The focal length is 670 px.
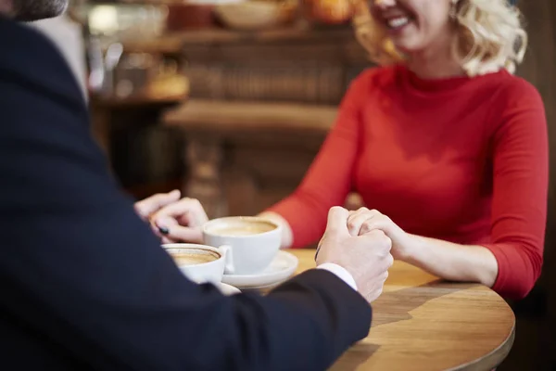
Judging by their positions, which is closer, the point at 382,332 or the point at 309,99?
the point at 382,332

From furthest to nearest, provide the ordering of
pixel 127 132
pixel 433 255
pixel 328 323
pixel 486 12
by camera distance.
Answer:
1. pixel 127 132
2. pixel 486 12
3. pixel 433 255
4. pixel 328 323

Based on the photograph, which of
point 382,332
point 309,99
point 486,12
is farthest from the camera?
point 309,99

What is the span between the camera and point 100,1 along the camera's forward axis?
555 centimetres

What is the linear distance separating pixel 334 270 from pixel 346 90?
6.72ft

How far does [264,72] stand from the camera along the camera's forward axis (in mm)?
3082

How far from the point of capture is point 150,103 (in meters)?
4.99

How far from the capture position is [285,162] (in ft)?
10.0

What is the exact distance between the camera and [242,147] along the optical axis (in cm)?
320

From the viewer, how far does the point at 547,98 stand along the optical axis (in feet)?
5.65

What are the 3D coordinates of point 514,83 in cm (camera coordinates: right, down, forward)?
(52, -22, 148)

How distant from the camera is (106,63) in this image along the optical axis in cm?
505

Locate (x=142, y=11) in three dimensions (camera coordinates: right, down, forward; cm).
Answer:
(-126, -161, 621)

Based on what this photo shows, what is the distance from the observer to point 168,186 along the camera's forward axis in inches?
214

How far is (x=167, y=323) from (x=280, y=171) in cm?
246

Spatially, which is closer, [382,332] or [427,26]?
[382,332]

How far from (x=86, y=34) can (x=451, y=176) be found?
13.5 feet

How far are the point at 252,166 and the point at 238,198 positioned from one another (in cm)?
17

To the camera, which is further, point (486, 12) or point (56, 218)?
point (486, 12)

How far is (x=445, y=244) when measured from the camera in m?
1.19

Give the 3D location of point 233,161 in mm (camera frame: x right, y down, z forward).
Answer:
(-217, -114, 3232)

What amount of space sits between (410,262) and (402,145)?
0.50 metres

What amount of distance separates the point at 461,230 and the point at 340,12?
1.48 metres
